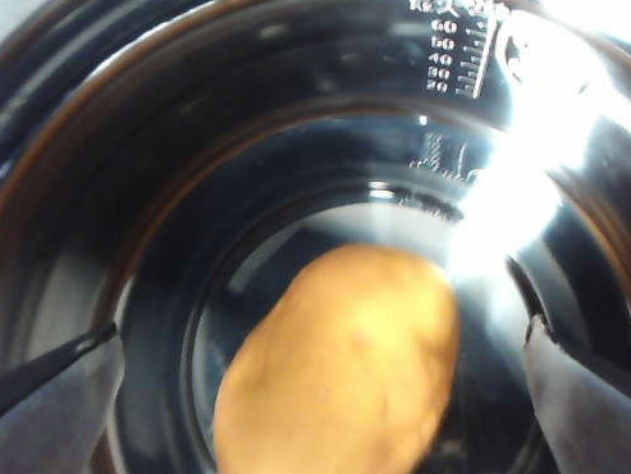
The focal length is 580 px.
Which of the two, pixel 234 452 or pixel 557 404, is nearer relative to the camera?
pixel 557 404

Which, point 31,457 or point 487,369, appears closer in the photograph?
point 31,457

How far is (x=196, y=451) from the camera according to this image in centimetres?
20.1

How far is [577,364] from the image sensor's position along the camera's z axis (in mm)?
110

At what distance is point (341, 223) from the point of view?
0.22m

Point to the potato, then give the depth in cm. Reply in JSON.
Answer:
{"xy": [341, 370], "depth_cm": 14.5}

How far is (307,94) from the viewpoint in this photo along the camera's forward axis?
0.632 feet

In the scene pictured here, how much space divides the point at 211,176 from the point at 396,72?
0.07 m

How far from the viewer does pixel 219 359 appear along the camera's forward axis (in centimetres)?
21.1

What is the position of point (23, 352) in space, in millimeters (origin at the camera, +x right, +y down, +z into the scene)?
(-81, 32, 163)

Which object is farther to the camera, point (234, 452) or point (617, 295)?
point (617, 295)

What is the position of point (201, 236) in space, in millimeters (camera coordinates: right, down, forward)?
(-42, 0, 213)

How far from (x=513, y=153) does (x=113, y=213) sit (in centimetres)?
13.1

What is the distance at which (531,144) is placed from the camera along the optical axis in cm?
18.0

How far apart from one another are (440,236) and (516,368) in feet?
0.17

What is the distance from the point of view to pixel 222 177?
206 mm

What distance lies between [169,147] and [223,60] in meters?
0.04

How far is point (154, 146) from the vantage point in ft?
0.60
